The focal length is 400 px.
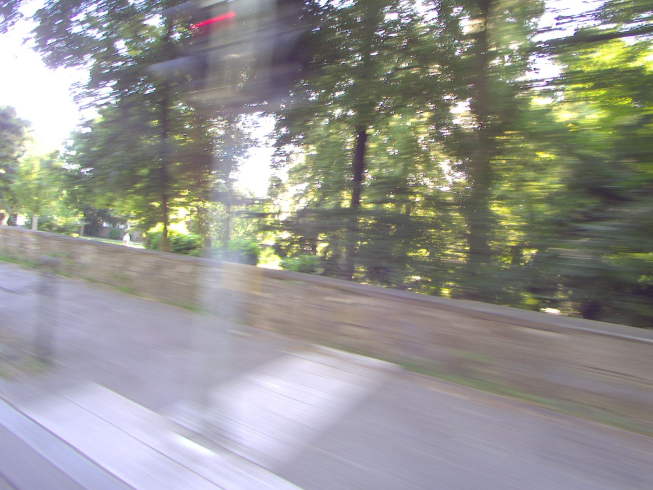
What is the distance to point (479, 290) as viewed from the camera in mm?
6147

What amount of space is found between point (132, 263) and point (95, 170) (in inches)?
234

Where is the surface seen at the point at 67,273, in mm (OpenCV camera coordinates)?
(-5616, 604, 8717)

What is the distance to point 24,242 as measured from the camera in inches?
389

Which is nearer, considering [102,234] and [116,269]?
[116,269]

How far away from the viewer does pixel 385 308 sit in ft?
15.6

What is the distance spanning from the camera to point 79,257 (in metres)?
8.50

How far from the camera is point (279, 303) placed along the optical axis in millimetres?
5587

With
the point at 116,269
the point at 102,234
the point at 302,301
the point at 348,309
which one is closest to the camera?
the point at 348,309

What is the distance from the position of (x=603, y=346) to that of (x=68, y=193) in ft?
43.3

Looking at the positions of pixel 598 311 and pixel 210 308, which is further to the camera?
pixel 598 311

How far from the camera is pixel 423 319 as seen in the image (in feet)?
14.8

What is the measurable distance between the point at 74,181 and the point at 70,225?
8181 mm

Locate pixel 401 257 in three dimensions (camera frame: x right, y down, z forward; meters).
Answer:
(1.42, 0.23, 7.64)

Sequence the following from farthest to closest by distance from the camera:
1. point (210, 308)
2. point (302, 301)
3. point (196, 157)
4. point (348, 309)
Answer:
1. point (196, 157)
2. point (210, 308)
3. point (302, 301)
4. point (348, 309)

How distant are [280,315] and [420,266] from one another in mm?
2448

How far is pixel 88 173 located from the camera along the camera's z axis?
41.3ft

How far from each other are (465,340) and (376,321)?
3.38 ft

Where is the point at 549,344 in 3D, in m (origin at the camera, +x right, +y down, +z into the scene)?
(2.15, 0.92, 3.86)

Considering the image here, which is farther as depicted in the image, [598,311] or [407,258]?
[598,311]

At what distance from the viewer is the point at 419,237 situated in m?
7.98

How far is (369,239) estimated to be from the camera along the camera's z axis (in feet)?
24.2

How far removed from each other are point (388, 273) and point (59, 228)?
1747cm
